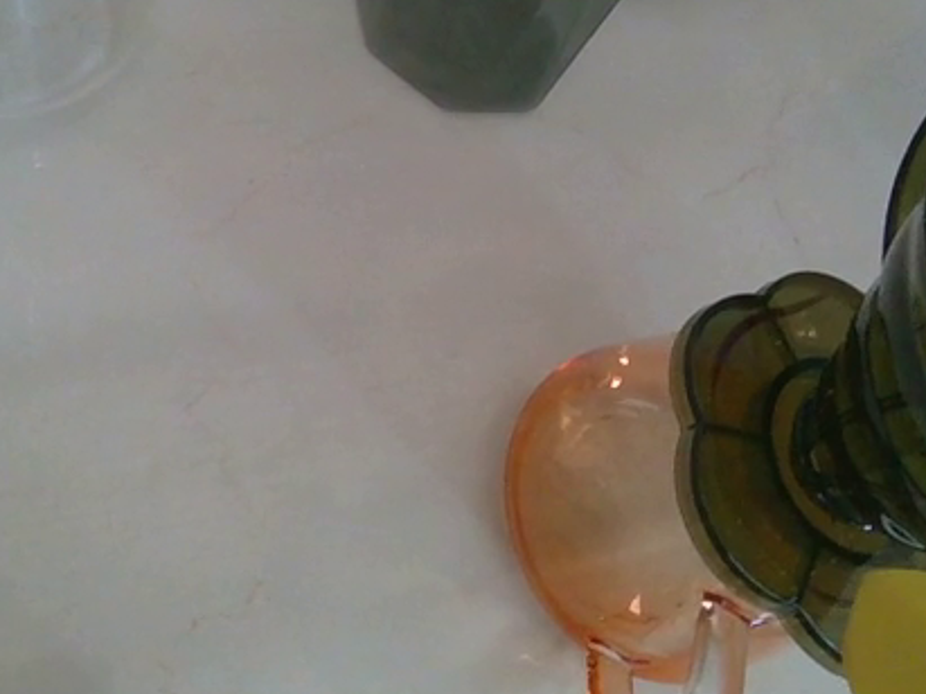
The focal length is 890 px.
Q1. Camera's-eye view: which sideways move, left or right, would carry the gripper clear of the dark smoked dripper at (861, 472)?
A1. left

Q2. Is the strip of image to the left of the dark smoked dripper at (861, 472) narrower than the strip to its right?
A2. no

